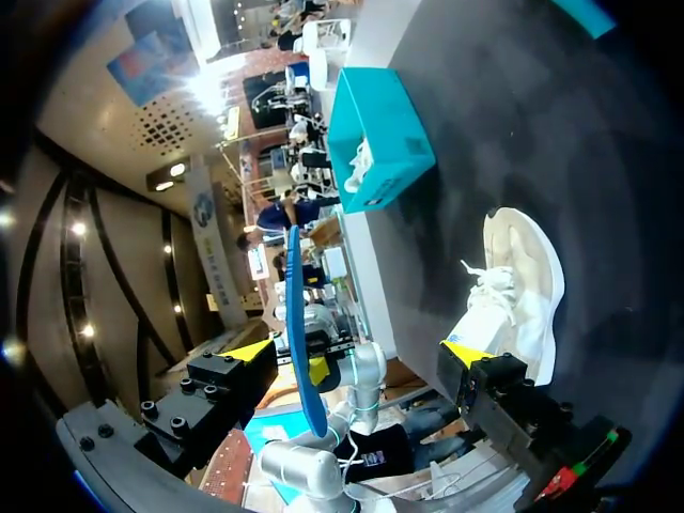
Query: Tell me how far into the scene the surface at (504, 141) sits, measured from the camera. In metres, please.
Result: About 0.239 m
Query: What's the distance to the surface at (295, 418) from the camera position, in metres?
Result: About 1.220 m
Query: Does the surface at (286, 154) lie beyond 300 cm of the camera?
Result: Yes
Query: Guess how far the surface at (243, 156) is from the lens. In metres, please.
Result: About 5.320 m
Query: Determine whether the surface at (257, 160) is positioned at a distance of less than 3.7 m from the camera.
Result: No
